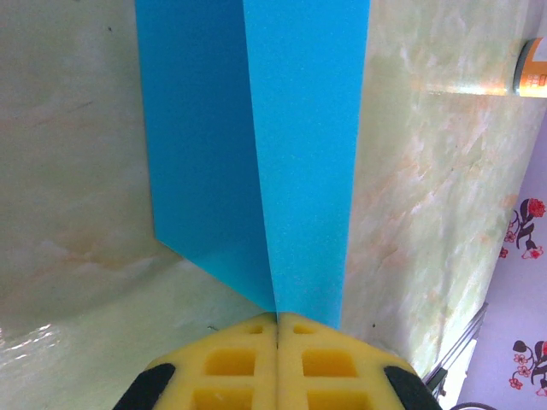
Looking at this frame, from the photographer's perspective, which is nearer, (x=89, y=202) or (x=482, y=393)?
(x=89, y=202)

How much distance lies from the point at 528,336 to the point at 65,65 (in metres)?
0.745

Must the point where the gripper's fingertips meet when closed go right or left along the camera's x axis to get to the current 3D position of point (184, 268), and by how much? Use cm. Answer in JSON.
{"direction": "left", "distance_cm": 3.1}

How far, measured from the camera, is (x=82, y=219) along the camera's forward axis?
0.280 feet

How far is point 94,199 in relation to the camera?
86mm

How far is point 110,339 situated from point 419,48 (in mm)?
195

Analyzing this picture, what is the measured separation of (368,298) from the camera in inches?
8.85

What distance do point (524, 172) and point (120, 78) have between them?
593 mm

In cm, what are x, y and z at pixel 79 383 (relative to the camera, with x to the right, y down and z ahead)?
(-5.7, 5.2, 9.7)

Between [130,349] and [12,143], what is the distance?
0.229ft

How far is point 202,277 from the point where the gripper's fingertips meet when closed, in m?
0.035

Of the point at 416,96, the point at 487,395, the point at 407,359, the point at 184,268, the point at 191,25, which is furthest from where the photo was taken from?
the point at 487,395

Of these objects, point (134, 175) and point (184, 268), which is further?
point (184, 268)

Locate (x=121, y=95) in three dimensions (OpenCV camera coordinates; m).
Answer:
(-0.038, -0.027, 0.083)

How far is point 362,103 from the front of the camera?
6.17 inches

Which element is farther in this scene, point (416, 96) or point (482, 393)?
point (482, 393)

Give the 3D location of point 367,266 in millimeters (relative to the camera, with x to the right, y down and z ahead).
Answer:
(59, 39, 210)

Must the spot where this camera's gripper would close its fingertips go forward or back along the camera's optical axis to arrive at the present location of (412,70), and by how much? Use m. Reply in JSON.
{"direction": "forward", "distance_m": 0.085}

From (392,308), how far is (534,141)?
0.402 meters

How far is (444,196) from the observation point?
275mm

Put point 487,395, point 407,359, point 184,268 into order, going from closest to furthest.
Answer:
1. point 184,268
2. point 407,359
3. point 487,395

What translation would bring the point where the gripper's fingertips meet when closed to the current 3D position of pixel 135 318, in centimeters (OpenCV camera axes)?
(-4.4, 0.6, 0.9)

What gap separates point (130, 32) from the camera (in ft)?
0.265

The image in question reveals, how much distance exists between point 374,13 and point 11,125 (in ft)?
0.460

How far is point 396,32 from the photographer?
0.160m

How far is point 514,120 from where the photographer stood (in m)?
0.370

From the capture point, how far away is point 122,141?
3.42 inches
